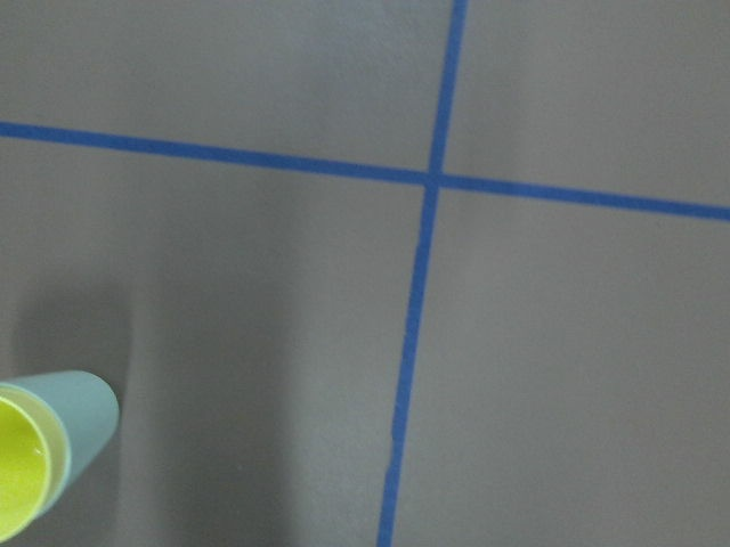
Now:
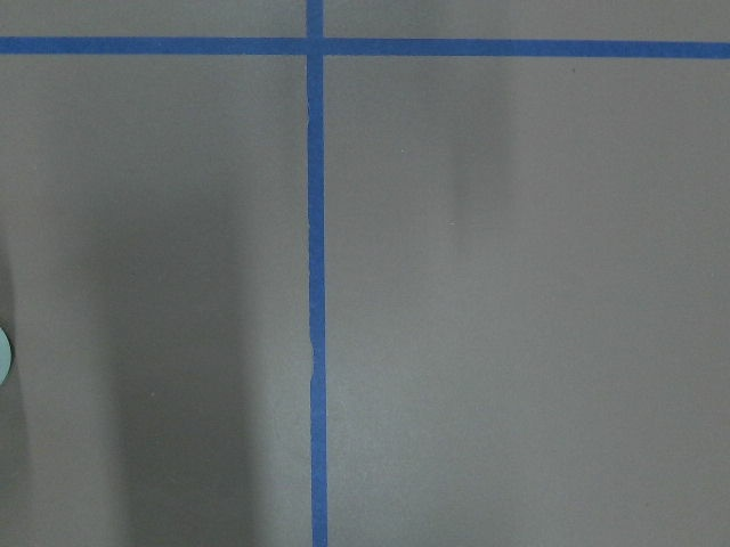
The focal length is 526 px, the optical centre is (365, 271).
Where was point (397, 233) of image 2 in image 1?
[483, 351]
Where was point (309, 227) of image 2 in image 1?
[405, 336]
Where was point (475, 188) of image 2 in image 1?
[557, 320]
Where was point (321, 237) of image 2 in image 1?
[413, 346]
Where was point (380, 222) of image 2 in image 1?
[468, 340]
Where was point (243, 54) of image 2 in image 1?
[369, 177]
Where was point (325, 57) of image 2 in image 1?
[441, 189]
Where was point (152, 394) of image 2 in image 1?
[239, 470]
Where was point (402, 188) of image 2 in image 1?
[492, 312]
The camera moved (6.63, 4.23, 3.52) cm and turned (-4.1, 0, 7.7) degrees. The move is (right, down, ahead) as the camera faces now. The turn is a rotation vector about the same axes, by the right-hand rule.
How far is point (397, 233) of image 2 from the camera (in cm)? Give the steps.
Match in image 1: (483, 351)
Lens distortion: small
Corrected for the turn = (483, 351) rotated by (4.1, 0, -7.7) degrees = (489, 297)
Parallax in x = 489 - 397 = 92 px
Pixels from centre = 489 - 365 = 124 px
Depth = (focal length × move right - pixels from centre × move ahead) / parallax = (526 × 6.63 - 124 × 3.52) / 92 = (3487.38 - 436.48) / 92 = 3050.9 / 92 = 33.2 cm
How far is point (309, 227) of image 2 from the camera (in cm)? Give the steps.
Match in image 1: (405, 336)
Lens distortion: small
Corrected for the turn = (405, 336) rotated by (4.1, 0, -7.7) degrees = (411, 292)
Parallax in x = 411 - 309 = 102 px
Pixels from centre = 411 - 365 = 46 px
Depth = (focal length × move right - pixels from centre × move ahead) / parallax = (526 × 6.63 - 46 × 3.52) / 102 = (3487.38 - 161.92) / 102 = 3325.46 / 102 = 32.6 cm
